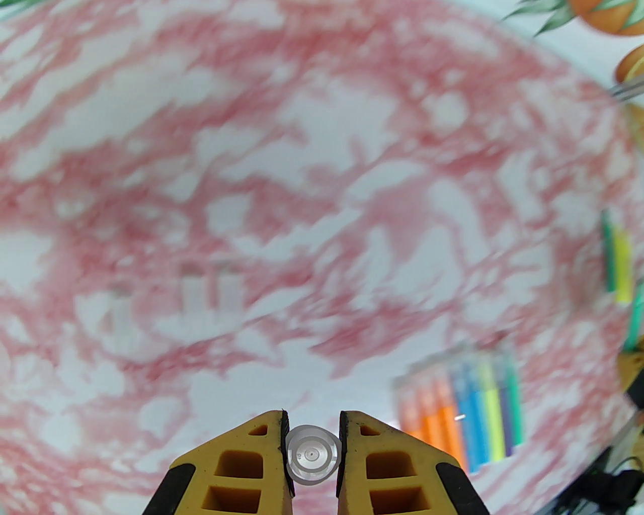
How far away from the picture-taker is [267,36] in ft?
0.75

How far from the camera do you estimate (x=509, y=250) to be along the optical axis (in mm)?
277

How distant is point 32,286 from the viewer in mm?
176

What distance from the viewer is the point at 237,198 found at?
0.22m

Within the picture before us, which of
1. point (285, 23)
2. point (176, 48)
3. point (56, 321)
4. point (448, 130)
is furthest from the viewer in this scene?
point (448, 130)

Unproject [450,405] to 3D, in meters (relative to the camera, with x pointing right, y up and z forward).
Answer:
(0.111, -0.118, 0.239)

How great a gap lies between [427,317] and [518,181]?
6.82 inches

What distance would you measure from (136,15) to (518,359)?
1.562 feet

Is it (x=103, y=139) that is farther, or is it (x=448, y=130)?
(x=448, y=130)

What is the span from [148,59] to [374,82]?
18.3 centimetres

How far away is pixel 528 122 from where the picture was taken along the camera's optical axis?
30.0cm

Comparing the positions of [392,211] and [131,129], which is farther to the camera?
[392,211]

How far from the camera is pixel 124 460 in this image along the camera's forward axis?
0.18 meters

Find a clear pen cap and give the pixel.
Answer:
[312, 455]

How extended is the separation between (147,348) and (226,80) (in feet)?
0.64

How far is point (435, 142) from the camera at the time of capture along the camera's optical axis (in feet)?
0.85

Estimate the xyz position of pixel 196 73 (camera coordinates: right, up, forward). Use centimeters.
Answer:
(-8.7, 13.8, 21.3)

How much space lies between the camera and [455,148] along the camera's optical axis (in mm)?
266
